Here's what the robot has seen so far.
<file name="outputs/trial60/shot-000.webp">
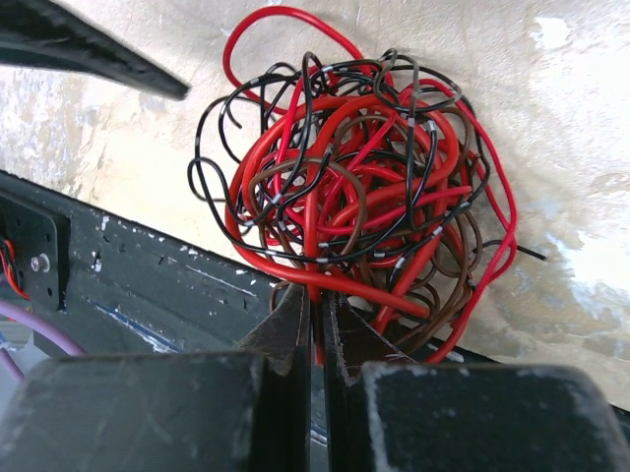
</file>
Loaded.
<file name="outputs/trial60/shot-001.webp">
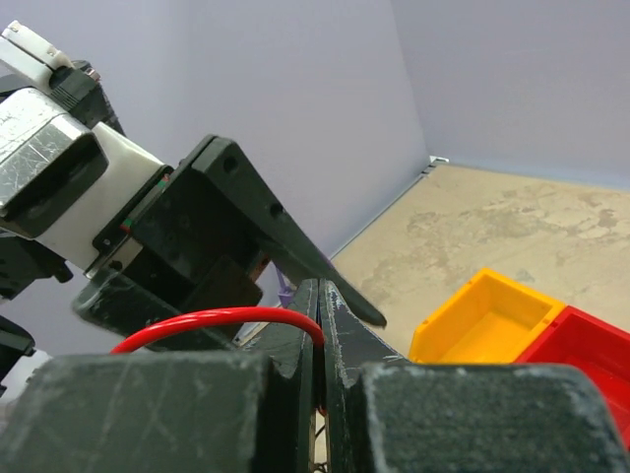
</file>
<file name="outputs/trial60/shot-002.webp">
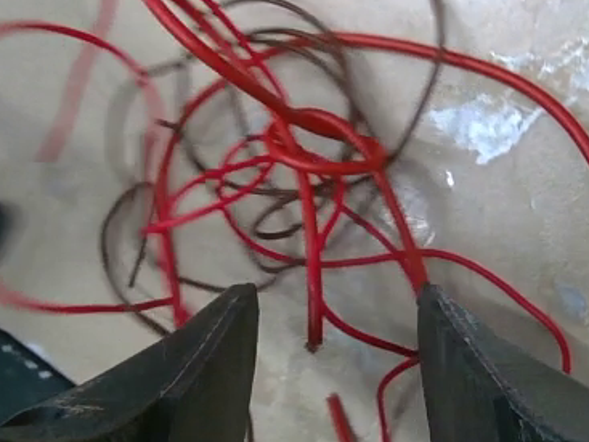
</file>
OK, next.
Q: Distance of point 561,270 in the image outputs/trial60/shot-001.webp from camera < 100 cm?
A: Yes.
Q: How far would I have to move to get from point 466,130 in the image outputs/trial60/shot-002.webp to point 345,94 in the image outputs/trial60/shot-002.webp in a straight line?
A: approx 3.6 cm
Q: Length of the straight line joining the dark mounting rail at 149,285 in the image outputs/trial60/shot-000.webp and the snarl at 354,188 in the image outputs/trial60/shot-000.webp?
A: I'd say 16.8 cm.
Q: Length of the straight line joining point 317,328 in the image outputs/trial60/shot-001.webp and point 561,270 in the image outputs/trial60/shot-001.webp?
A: It comes to 61.9 cm.
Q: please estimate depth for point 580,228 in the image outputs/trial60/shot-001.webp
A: Estimated at 63.6 cm.
